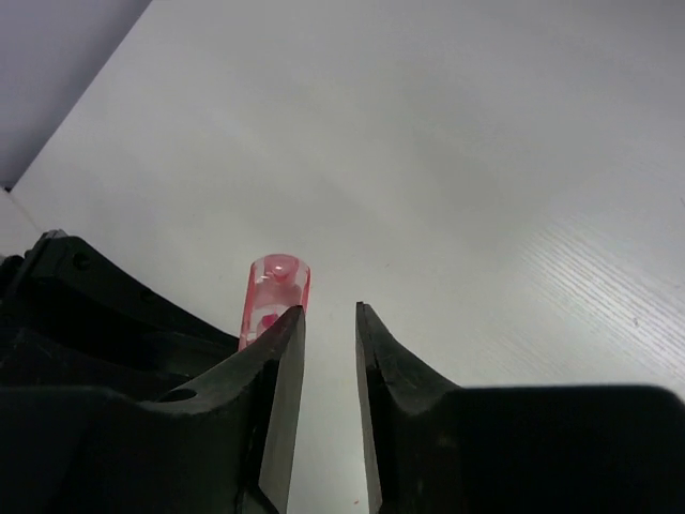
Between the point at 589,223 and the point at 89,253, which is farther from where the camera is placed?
the point at 589,223

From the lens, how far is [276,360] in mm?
96

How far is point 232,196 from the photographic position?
463 mm

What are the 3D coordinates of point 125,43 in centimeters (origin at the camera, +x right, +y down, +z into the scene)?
(-28.4, -28.1, 54.3)

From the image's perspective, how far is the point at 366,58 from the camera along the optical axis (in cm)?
44.2

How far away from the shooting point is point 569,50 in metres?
0.39

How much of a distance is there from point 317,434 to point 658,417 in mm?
401

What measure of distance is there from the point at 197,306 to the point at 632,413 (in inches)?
18.19

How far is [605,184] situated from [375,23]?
281mm

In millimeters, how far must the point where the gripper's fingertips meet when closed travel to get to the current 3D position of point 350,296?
261

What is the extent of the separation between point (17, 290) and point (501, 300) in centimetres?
33.8

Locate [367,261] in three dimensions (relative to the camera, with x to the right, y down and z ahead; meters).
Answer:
(0.022, 0.002, 0.410)

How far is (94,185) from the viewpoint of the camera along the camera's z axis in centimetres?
52.1

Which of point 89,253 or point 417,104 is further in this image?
point 417,104

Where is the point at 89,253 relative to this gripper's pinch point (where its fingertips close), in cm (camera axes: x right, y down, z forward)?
(-10.3, -2.2, 2.9)

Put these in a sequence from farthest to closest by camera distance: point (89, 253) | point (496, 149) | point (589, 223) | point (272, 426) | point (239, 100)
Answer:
point (239, 100), point (496, 149), point (589, 223), point (89, 253), point (272, 426)

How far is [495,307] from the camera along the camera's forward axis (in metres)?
0.37

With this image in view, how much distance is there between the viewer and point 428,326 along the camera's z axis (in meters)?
0.39

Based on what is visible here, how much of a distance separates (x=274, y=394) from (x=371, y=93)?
0.40m

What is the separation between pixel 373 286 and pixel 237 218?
0.550 ft

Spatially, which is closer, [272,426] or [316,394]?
[272,426]

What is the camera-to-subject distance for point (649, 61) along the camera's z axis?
365 mm

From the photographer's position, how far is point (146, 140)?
508 millimetres

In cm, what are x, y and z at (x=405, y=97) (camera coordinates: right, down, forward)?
(6.1, -16.3, 42.4)

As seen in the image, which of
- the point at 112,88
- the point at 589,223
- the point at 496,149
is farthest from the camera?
the point at 112,88

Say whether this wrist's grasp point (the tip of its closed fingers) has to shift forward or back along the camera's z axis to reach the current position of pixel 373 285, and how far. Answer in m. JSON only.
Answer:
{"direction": "forward", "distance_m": 0.256}

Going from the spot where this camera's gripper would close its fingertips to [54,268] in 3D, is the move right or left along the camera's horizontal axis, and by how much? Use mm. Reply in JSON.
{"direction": "left", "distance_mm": 110}
